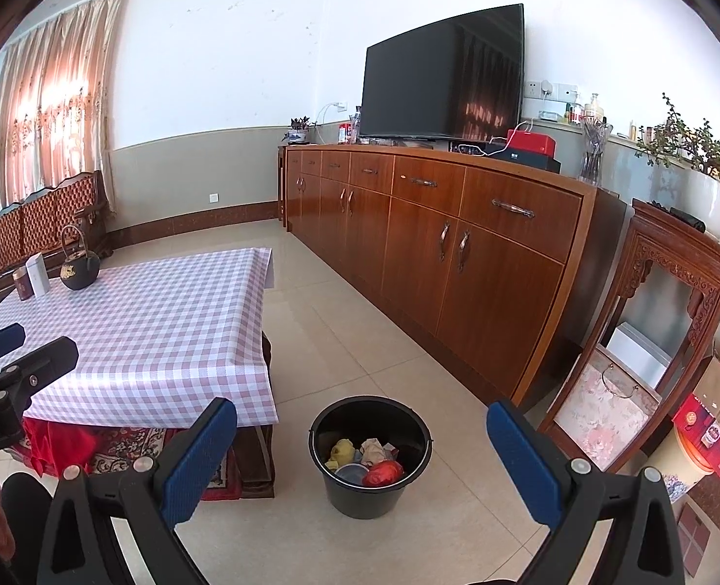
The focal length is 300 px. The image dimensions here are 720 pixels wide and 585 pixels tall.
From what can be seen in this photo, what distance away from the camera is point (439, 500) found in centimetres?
62.0

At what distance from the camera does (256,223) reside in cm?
285.8

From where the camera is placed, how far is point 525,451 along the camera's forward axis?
2.91 inches

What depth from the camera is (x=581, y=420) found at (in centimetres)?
62.9

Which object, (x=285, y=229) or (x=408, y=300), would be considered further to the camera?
(x=285, y=229)

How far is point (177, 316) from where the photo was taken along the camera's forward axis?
507 millimetres

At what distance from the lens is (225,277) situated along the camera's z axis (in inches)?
26.10

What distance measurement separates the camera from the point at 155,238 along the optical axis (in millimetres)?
2456

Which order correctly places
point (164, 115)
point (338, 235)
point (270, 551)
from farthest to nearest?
point (164, 115), point (338, 235), point (270, 551)

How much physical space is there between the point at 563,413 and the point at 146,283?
48.18 inches

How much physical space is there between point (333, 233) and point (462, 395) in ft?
3.85

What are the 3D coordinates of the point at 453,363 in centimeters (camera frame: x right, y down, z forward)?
(34.6, 25.8, 105.0)

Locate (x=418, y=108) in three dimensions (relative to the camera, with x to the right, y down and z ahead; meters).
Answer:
(0.289, -0.930, 1.285)

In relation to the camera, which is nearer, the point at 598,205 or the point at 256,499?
the point at 598,205

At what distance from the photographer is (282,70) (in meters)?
2.30

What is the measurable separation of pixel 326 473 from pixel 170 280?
581 mm

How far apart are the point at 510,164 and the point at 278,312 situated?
116.0cm

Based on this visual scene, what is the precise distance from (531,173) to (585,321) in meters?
0.57

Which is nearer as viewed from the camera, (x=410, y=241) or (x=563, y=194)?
(x=563, y=194)

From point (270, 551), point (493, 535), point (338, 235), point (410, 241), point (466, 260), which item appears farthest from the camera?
point (338, 235)

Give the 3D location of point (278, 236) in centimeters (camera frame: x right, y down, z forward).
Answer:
(-69.2, -48.1, 247.2)

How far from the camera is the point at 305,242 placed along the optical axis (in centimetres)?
224.5

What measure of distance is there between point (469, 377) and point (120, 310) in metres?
1.07
